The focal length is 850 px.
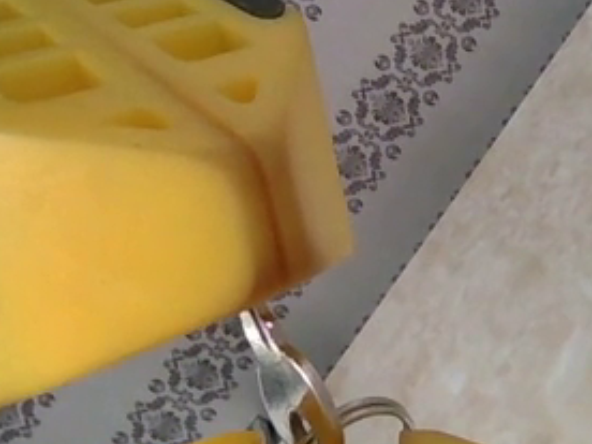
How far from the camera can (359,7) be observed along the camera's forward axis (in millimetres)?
723

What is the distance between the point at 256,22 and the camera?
104mm

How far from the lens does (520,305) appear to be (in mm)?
541

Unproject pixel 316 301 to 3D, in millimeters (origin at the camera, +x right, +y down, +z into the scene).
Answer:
(19, 72, 785)

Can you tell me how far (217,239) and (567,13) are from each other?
74.3cm

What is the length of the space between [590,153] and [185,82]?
20.42 inches

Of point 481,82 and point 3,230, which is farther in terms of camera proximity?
point 481,82

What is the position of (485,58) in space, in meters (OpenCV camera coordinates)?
(0.172, -0.148, 0.752)

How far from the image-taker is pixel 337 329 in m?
0.794

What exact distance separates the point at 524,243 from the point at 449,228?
112 mm

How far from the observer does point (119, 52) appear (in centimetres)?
9.7

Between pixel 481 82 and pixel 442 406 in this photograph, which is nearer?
pixel 442 406

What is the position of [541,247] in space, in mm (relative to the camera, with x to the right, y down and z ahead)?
(162, 17, 555)

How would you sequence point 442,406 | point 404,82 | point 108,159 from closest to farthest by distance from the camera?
point 108,159 < point 442,406 < point 404,82

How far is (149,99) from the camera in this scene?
0.087m

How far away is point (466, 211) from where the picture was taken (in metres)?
0.673

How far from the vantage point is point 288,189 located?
0.082m

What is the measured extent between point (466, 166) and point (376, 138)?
0.090m

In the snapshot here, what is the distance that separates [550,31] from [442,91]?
0.114 m

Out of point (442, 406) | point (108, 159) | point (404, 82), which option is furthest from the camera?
point (404, 82)

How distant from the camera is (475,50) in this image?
748 mm
